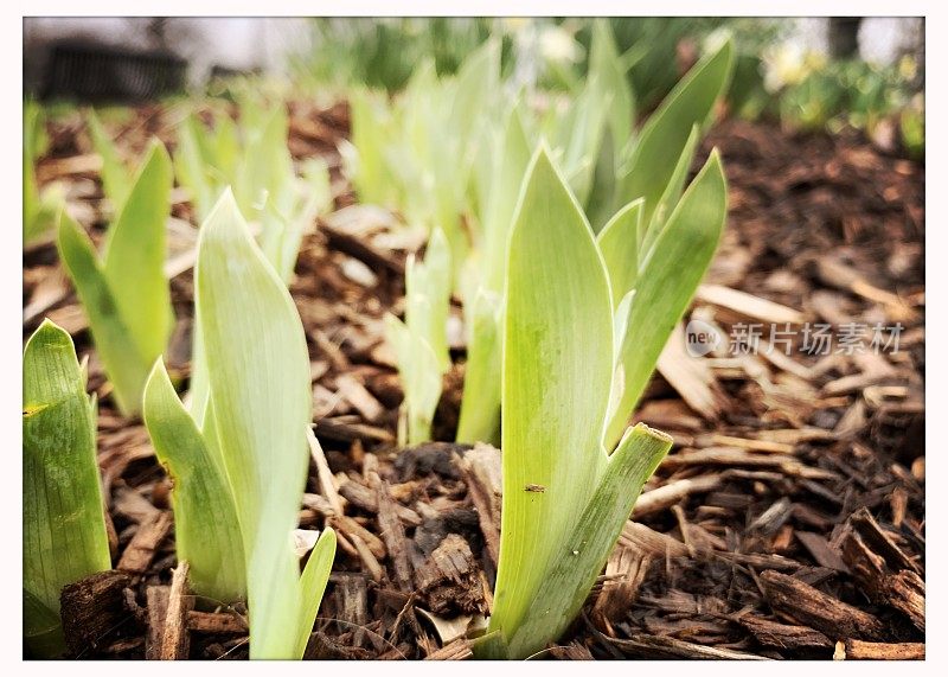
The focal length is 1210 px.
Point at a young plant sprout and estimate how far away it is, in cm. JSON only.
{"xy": [556, 422], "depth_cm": 31.5}
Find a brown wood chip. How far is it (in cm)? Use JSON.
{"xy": [819, 608], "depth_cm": 37.3}
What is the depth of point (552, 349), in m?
0.31
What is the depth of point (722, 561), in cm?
38.7
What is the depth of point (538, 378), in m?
0.31
